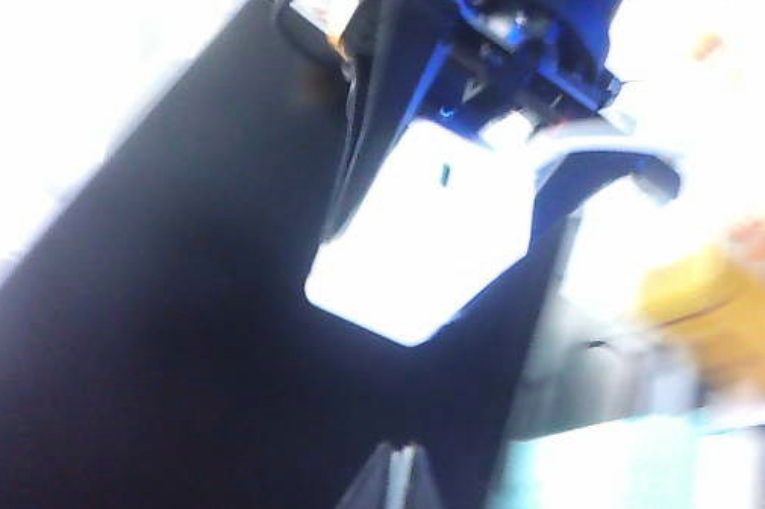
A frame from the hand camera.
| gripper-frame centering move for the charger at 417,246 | 0.7cm to the left, then 3.7cm down |
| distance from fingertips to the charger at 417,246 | 11.0cm |
